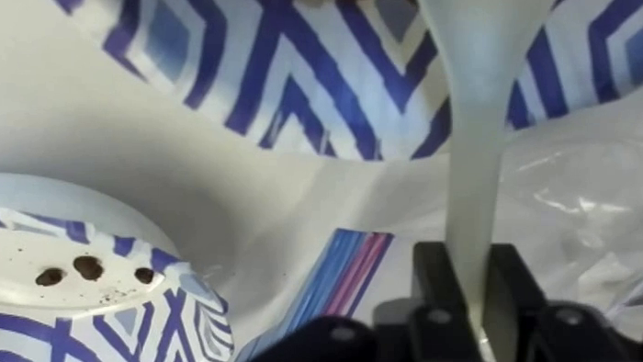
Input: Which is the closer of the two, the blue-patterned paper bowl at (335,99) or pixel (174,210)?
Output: the blue-patterned paper bowl at (335,99)
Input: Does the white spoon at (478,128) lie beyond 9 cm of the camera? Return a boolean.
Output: true
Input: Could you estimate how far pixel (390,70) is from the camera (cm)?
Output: 16.4 cm
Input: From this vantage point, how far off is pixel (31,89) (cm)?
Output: 19.6 cm
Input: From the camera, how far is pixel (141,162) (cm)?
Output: 22.3 cm
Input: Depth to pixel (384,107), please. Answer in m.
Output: 0.162 m
